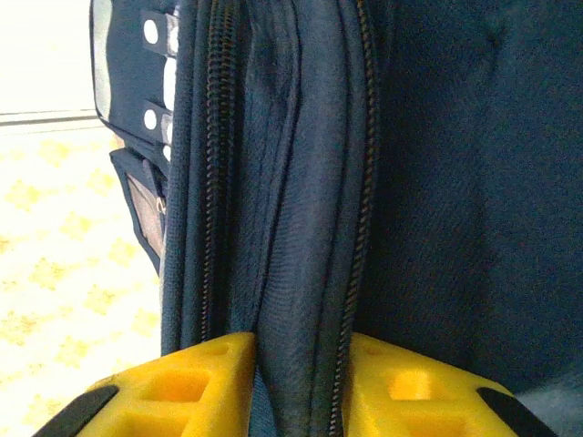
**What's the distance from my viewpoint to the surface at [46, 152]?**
25.2in.

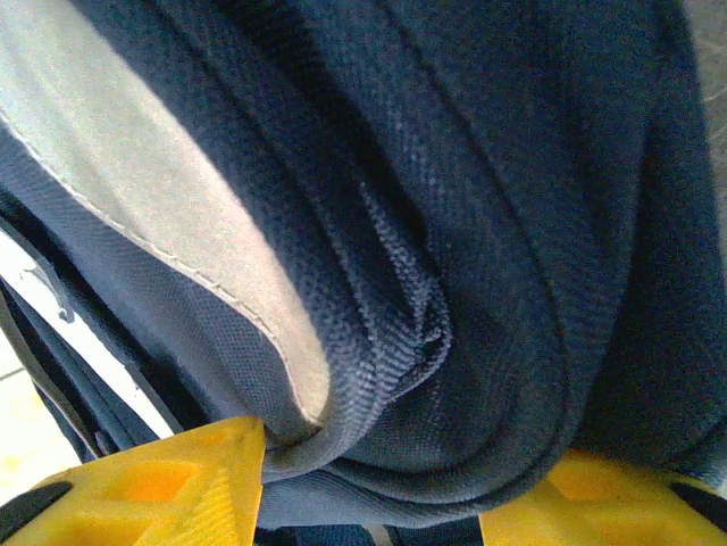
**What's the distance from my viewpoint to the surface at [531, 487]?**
2.5in.

